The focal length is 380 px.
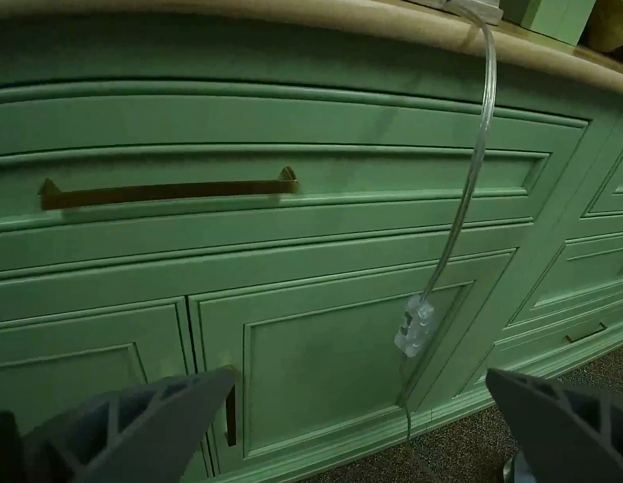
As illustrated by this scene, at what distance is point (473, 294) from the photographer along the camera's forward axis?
510mm

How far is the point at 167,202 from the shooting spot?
0.273 meters

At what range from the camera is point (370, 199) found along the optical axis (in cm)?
33.4

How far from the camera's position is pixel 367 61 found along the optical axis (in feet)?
0.820

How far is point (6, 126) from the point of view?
0.201m

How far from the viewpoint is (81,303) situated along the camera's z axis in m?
0.299

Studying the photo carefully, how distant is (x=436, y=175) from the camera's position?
0.345 metres

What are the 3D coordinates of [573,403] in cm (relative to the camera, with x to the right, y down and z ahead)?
(5.7, 3.5, 7.2)

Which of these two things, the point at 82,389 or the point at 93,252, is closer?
the point at 93,252

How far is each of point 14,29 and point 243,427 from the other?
20.27 inches

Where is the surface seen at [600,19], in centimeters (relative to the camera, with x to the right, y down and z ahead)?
(51.1, -41.5, 57.9)

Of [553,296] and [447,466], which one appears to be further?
[447,466]

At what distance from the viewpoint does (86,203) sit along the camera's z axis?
24.2 cm

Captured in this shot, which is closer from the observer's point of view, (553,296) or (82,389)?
(82,389)

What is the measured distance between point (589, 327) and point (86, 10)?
1107mm

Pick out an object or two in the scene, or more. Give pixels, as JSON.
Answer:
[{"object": "small clear switch block", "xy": [412, 324]}]

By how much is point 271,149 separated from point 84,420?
22.5 cm

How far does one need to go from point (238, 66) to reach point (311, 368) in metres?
0.379
